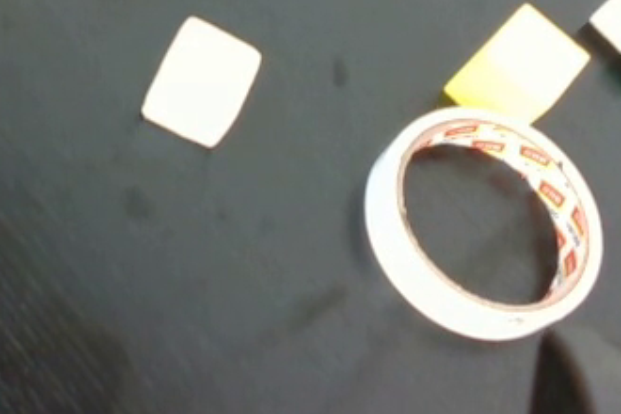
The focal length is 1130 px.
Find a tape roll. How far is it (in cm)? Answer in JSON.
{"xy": [520, 147], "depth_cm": 49.8}
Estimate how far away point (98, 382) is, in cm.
41.1
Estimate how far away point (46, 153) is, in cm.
44.9
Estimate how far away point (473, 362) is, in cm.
45.5
